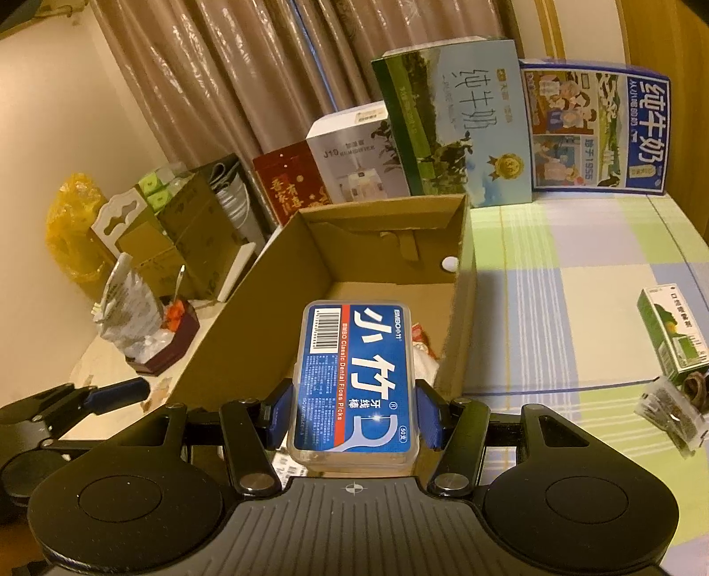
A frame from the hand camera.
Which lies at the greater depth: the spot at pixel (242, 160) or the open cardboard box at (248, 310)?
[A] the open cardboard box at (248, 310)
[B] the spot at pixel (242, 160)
[B] the spot at pixel (242, 160)
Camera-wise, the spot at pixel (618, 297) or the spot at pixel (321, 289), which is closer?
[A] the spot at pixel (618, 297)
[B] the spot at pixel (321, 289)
[A] the spot at pixel (618, 297)
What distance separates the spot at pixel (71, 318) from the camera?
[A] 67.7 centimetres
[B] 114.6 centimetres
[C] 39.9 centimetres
[B] 114.6 centimetres
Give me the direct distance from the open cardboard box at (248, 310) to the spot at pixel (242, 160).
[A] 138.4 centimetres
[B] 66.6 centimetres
[A] 138.4 centimetres
